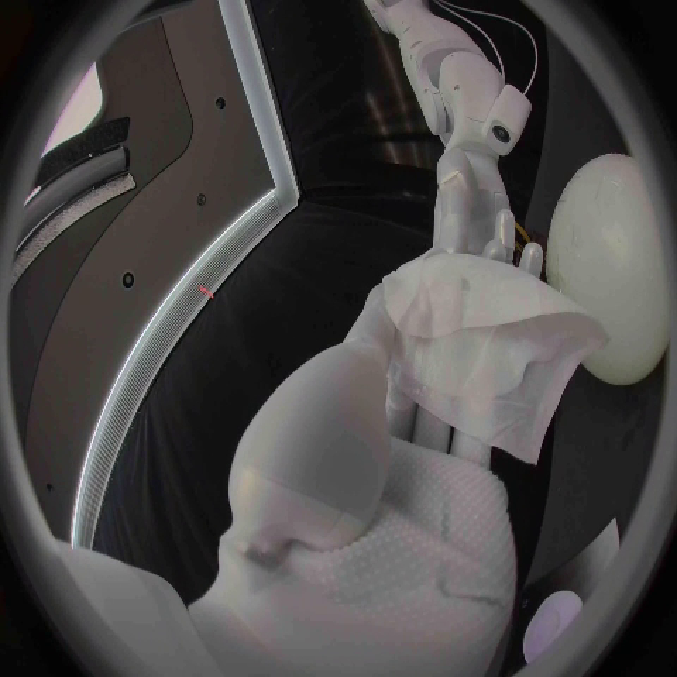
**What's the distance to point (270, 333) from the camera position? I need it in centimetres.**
Close to 88.5cm.

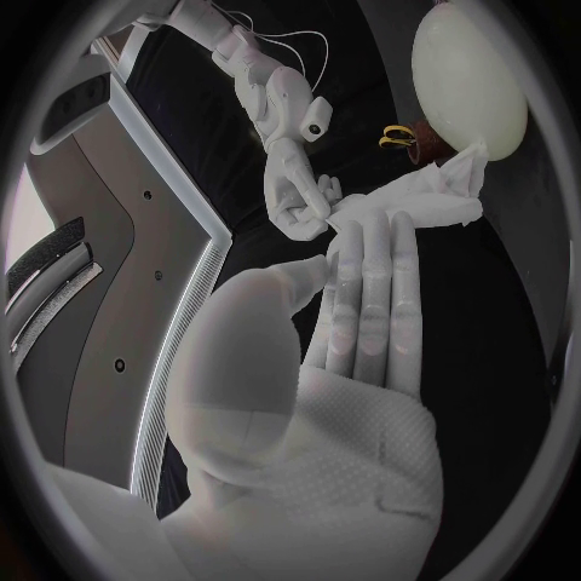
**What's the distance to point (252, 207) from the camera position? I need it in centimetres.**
Close to 133.1cm.

